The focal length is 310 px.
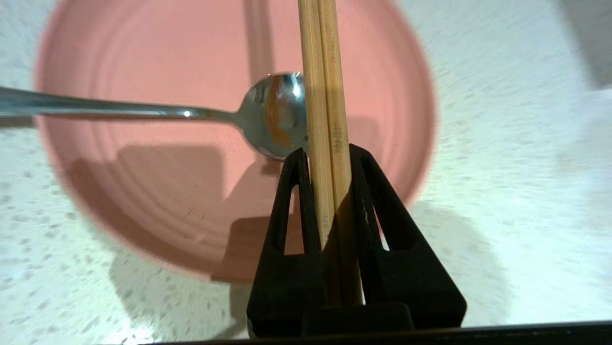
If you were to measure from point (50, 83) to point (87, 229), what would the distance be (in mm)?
68

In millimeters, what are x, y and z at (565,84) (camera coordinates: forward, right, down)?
(254, 216, -77)

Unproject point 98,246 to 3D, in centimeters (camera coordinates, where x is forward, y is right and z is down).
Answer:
(14.7, -9.9, 3.3)

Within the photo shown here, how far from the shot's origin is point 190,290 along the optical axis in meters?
0.151

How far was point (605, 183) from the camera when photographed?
0.233 meters

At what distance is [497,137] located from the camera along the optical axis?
0.221 m

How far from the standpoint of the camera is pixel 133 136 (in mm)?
156

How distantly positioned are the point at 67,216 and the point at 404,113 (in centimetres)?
18.9

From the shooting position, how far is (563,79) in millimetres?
256

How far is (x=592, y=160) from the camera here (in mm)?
237

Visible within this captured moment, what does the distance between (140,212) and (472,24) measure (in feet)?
0.905

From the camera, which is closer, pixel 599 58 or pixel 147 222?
pixel 147 222

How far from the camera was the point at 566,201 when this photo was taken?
220 mm

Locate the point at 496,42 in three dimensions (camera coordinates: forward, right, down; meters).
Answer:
(0.249, 0.155, -0.108)

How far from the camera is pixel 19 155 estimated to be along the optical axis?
0.151 m

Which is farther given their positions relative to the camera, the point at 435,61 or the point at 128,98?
the point at 435,61

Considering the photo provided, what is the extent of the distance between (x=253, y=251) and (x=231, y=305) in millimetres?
29

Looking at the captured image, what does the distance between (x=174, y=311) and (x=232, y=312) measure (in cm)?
2.7

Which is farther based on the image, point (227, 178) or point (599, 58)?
point (599, 58)

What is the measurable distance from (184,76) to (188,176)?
0.189 ft

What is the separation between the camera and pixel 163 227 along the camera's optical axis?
145mm
